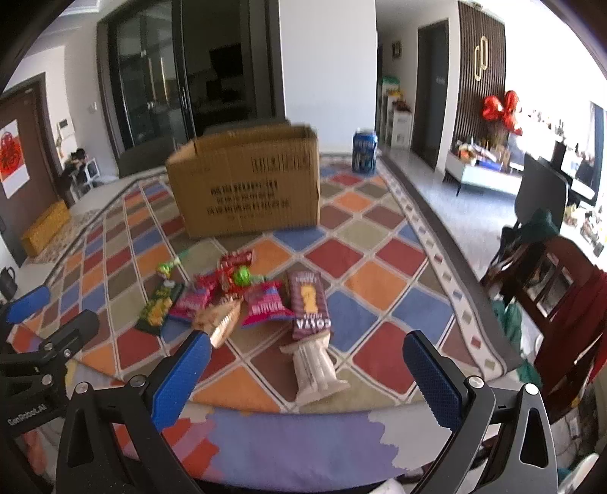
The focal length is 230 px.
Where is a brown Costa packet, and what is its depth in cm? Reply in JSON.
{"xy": [308, 302], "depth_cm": 25.9}
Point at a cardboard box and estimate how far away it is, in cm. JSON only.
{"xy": [256, 179], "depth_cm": 31.6}
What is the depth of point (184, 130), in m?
1.43
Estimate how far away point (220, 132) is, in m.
0.77
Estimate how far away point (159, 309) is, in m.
0.26
